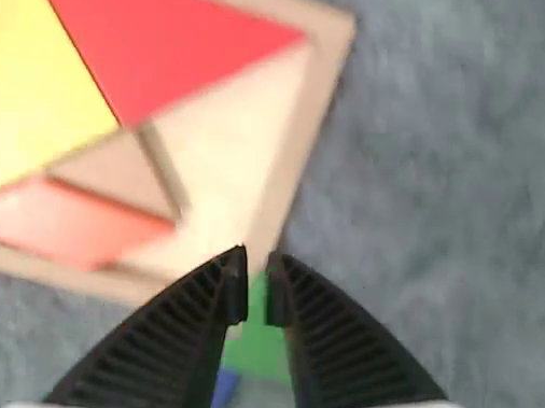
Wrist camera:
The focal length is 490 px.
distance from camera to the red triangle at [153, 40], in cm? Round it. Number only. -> 16
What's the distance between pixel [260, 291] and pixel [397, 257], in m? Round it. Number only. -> 0.06
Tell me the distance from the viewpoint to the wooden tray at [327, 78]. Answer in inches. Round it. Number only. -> 7
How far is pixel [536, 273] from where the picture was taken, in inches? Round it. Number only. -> 8
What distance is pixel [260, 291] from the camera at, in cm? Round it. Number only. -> 19
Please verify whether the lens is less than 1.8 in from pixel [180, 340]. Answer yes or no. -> no
